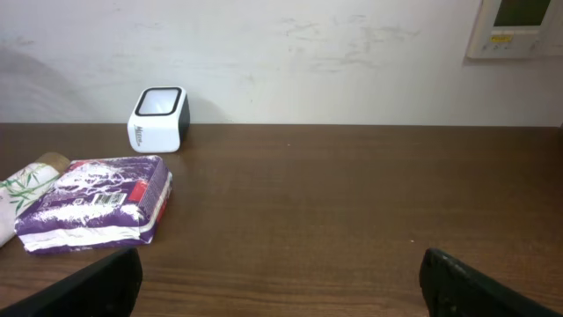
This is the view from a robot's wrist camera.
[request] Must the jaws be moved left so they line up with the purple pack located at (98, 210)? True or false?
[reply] True.
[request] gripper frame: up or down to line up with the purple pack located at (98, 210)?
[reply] Down.
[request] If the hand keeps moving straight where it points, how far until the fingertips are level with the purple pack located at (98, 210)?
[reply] 0.175 metres.
